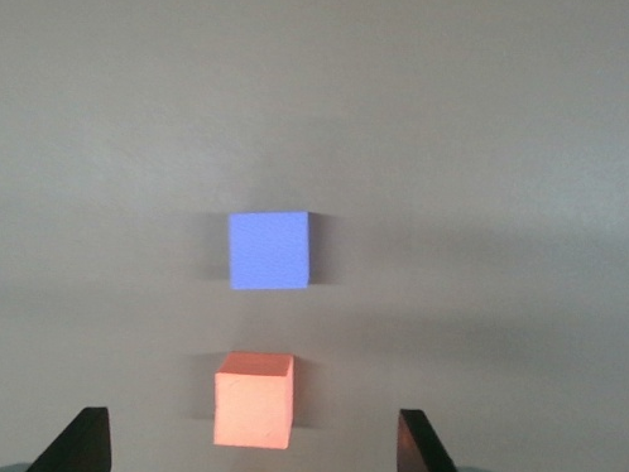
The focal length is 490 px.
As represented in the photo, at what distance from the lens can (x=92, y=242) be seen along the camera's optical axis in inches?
17.44

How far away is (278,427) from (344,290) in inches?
5.13

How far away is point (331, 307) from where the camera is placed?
0.444 metres

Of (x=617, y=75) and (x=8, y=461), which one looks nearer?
(x=617, y=75)

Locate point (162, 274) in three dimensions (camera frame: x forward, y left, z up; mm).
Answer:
(444, 141, -36)

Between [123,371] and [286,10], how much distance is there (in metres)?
0.361

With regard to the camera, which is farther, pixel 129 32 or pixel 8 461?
pixel 8 461

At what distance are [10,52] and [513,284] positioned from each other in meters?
0.498

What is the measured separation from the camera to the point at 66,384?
1.485 ft

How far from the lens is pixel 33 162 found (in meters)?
0.439

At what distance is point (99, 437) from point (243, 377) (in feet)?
0.835

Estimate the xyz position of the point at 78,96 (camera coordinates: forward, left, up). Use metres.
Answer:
(0.434, 0.214, 0.127)

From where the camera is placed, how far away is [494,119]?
16.92 inches

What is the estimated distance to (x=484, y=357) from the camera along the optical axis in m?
0.444

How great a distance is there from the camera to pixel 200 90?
0.432 metres

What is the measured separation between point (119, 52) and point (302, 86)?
0.548ft

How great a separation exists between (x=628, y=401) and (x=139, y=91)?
0.516m

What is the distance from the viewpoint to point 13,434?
457mm

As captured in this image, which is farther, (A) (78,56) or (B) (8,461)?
(B) (8,461)

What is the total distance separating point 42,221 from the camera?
1.451 ft

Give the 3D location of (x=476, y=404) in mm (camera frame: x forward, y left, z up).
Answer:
(447, -147, -153)
